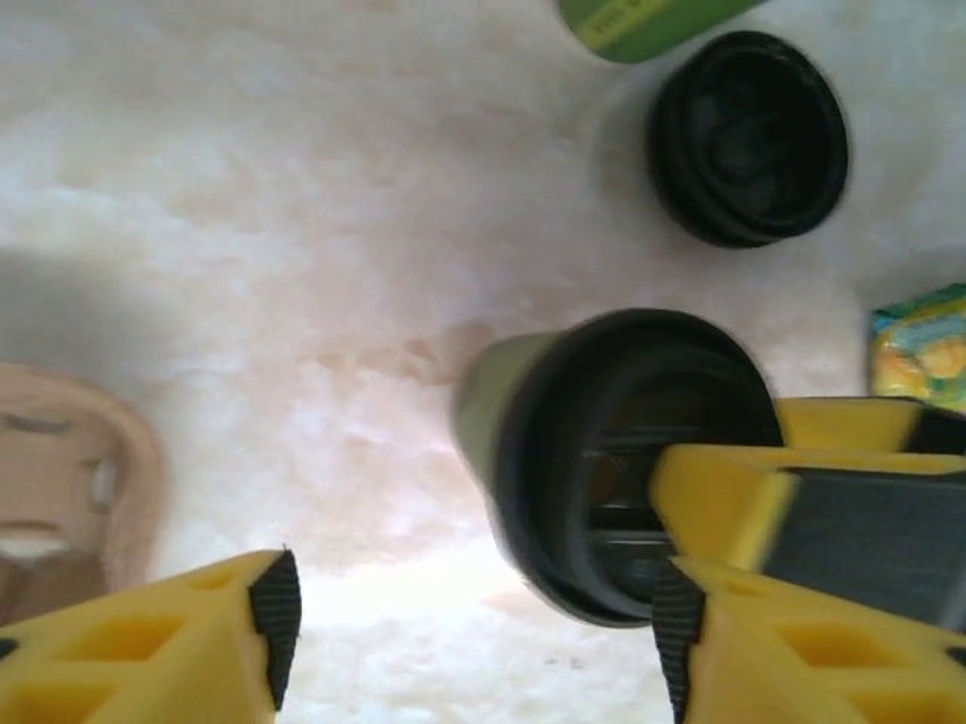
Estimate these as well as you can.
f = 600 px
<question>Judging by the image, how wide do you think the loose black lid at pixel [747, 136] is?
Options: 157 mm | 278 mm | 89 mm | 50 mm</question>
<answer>89 mm</answer>
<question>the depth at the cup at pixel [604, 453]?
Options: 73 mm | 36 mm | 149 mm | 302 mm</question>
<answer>149 mm</answer>
